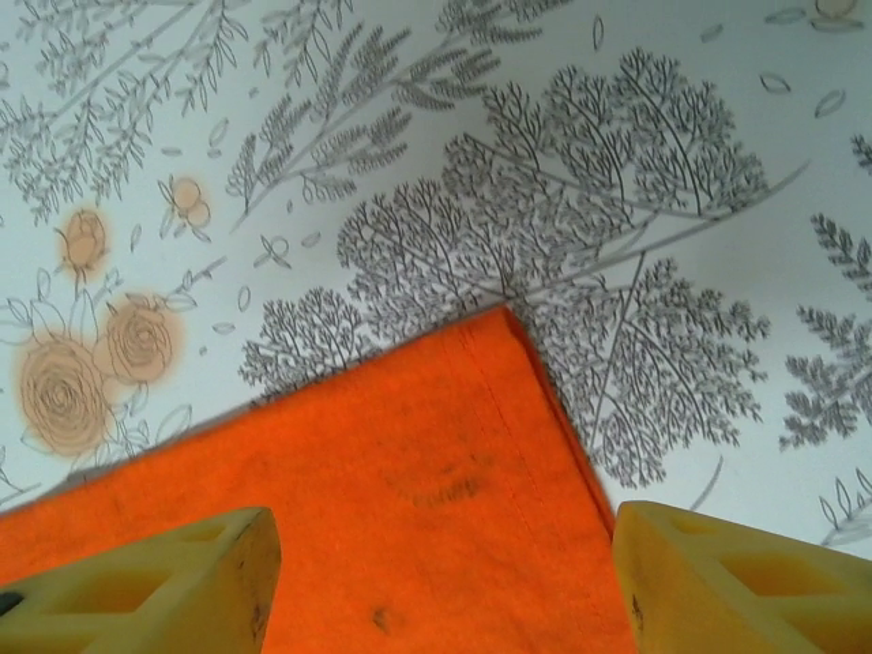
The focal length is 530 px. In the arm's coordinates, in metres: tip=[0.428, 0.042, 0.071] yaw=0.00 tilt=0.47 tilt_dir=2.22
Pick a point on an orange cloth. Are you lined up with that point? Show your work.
Orange cloth: pixel (425, 480)
Going straight down, the gripper lands at: (501, 444)
Error right in the picture ≈ -0.022 m
Error up in the picture ≈ -0.012 m
Picture right, in the arm's axes = (cos(yaw), sin(yaw)) = (cos(0.00), sin(0.00)) = (1.000, 0.000)
Picture up, in the arm's axes = (-sin(yaw), cos(yaw)) = (0.000, 1.000)
Move = error right × picture right + error up × picture up = -0.022 × (1.000, 0.000) + (-0.012) × (0.000, 1.000) = (-0.022, -0.012) m
Goal = tip + move = (0.428, 0.042) + (-0.022, -0.012) = (0.406, 0.030) m
Length of the move = √((-0.022)² + (-0.012)²) = 0.025 m
Lined up (within 0.02 m)? 0.025 ≥ 0.02, so no
